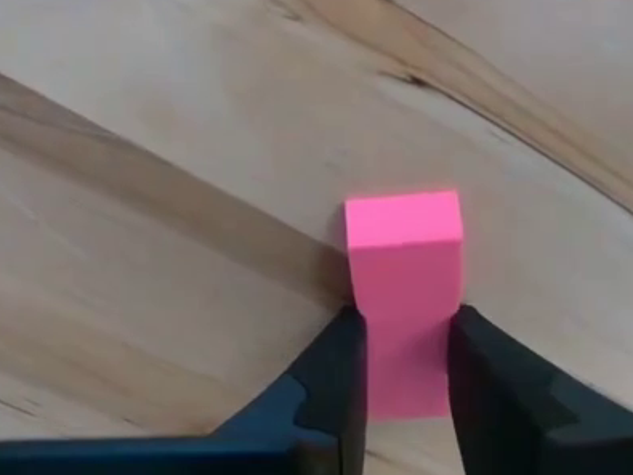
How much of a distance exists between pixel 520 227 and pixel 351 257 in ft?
0.098

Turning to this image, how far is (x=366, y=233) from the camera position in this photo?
86 millimetres

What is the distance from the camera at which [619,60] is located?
0.074m

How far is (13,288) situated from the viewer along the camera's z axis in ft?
0.334

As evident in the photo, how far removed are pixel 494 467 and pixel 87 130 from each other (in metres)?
0.080

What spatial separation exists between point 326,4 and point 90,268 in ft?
0.205

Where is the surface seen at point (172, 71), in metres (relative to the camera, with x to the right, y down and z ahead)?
(-0.022, -0.025, 0.080)

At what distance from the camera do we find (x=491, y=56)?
7.5 centimetres

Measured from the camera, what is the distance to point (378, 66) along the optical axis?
0.077 meters

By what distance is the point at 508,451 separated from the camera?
0.214ft

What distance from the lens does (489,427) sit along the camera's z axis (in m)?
0.072

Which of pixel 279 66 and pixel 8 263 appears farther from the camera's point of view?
pixel 8 263

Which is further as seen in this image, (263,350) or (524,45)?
(263,350)

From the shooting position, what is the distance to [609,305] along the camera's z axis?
0.094m

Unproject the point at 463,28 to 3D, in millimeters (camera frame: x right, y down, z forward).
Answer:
(22, -30, 74)

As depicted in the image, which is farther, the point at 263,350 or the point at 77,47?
the point at 263,350

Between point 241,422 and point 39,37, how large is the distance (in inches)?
2.48
